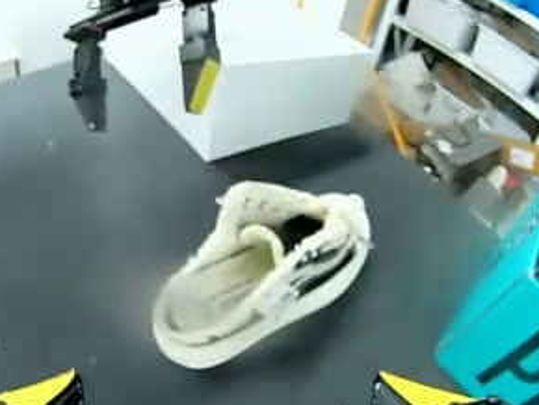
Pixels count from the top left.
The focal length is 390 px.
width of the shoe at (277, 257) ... 124 mm
